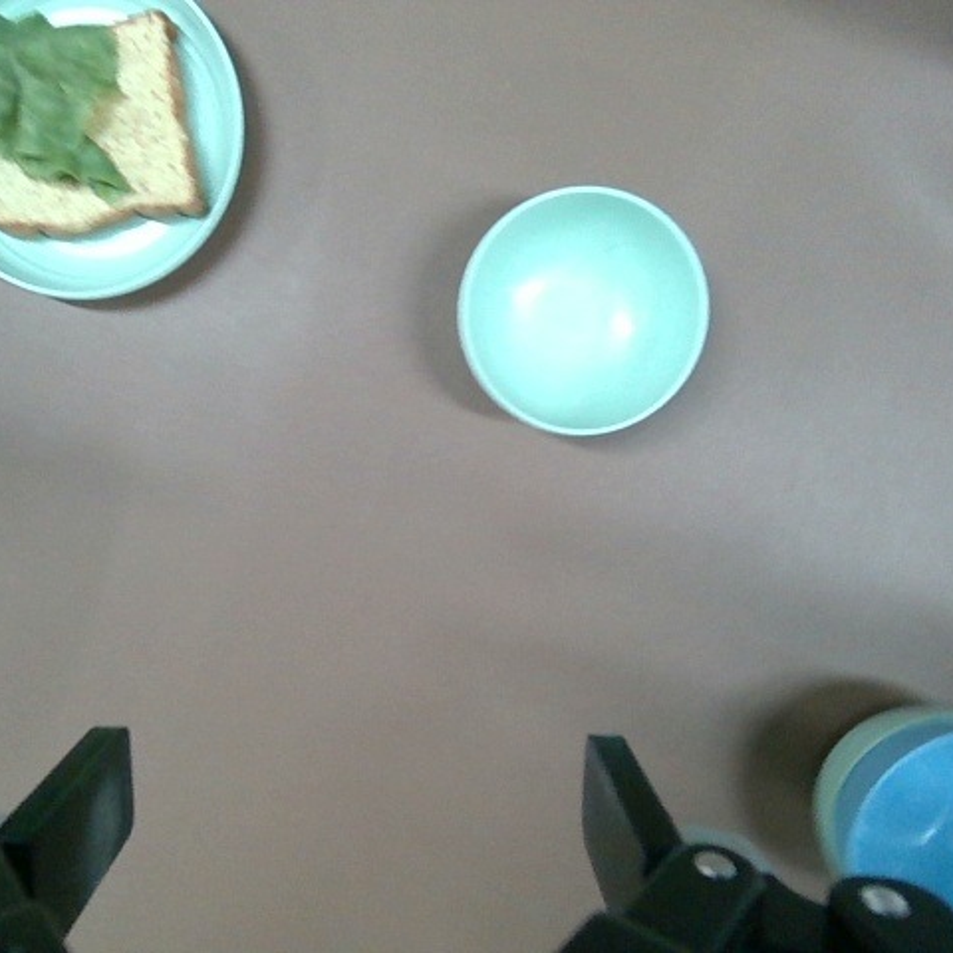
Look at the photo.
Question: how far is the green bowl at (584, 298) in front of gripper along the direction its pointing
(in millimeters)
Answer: About 317 mm

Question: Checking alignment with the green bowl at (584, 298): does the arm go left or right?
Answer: Right

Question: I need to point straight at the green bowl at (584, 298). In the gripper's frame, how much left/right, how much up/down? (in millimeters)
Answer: 117 mm to the right / 148 mm up

